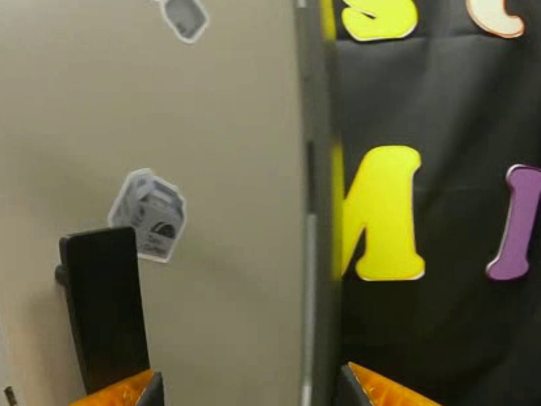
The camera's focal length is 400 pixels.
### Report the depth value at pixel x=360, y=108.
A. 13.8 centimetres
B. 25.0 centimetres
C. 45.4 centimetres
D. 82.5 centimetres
D

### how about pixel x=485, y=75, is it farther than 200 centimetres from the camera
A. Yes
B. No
B

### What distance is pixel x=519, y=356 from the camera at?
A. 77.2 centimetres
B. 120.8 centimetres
A

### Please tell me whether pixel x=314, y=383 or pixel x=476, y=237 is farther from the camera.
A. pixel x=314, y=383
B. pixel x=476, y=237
B

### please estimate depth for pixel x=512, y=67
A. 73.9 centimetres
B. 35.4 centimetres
A

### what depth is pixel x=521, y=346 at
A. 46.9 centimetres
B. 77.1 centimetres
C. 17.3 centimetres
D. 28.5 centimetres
B

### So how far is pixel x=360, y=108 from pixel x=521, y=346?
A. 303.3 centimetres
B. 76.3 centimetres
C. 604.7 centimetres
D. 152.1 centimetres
B

